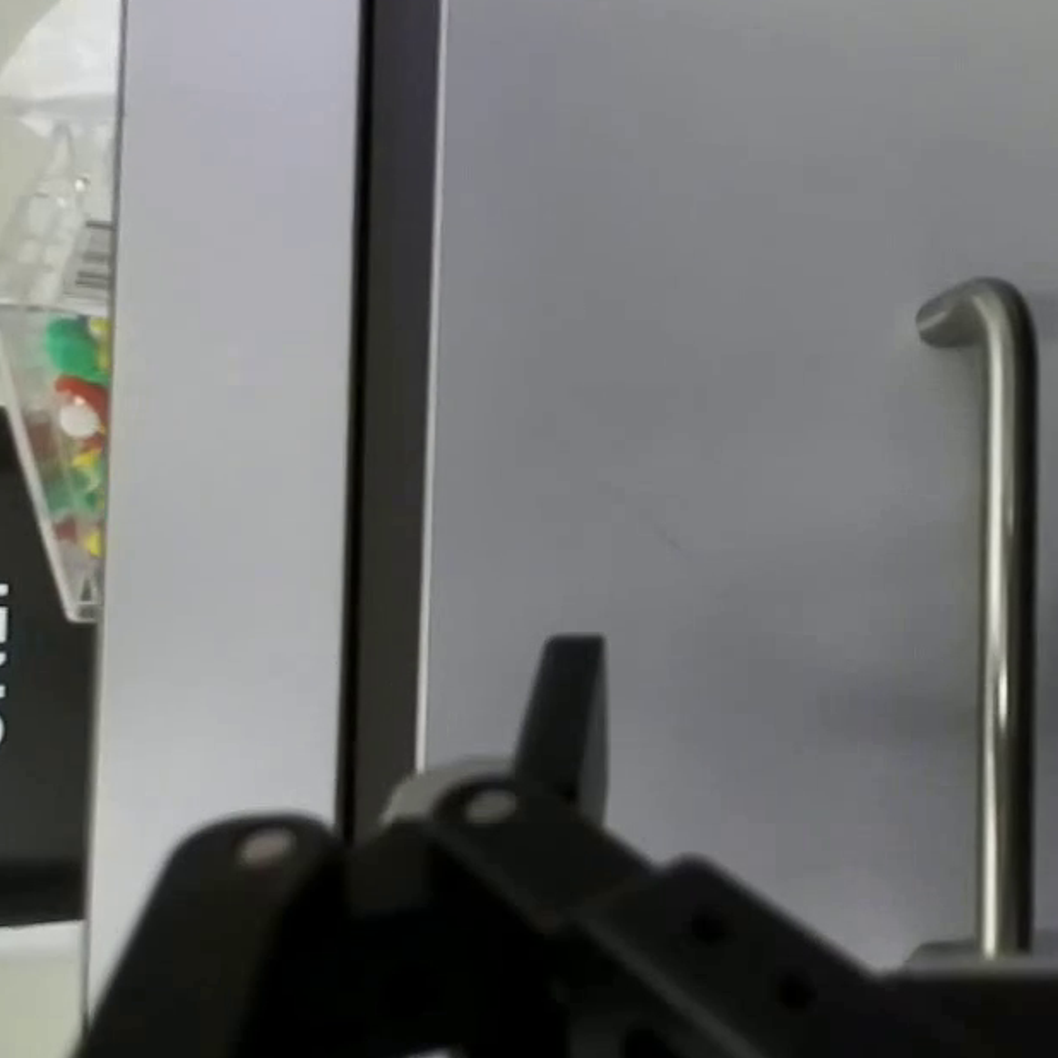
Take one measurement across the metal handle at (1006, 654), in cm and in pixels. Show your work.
True size ≈ 8.9 cm
Endpoints: (970, 282), (1033, 929)
Apparent size = √((1033 − 970)² + (929 − 282)²) = 650 px
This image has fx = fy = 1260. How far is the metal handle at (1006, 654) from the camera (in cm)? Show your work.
Distance = focal length × true size ÷ apparent size = 1260 × 8.9 ÷ 650 = 17.3 cm
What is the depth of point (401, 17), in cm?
21.7
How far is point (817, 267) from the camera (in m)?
0.194
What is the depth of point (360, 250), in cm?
21.3
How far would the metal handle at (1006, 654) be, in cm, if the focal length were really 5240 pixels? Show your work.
Distance = focal length × true size ÷ apparent size = 5240 × 8.9 ÷ 650 = 71.7 cm
